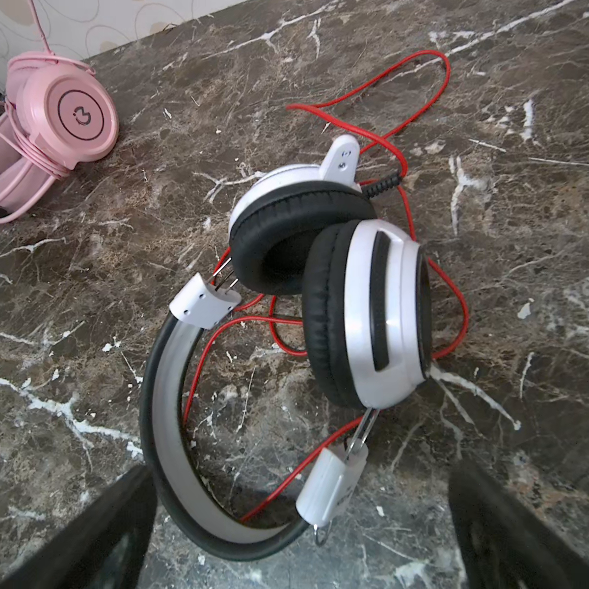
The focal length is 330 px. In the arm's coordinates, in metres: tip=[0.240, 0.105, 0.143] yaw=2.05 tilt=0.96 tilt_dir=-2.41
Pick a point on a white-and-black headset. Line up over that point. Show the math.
White-and-black headset: pixel (358, 256)
Spot straight below the gripper: (357, 471)
Offset right in the picture ≈ 0.017 m
Offset up in the picture ≈ 0.085 m
Picture right, in the arm's axes = (cos(yaw), sin(yaw)) = (cos(2.05), sin(2.05)) = (-0.461, 0.887)
Picture up, in the arm's axes = (-sin(yaw), cos(yaw)) = (-0.887, -0.461)
Move = offset right · picture right + offset up · picture up = 0.017 · (-0.461, 0.887) + 0.085 · (-0.887, -0.461) = (-0.083, -0.024) m
Target = tip + move = (0.240, 0.105) + (-0.083, -0.024) = (0.157, 0.081) m
Distance to move = √((-0.083)² + (-0.024)²) = 0.086 m
Lined up already (within 0.02 m)? 0.086 ≥ 0.02, so no
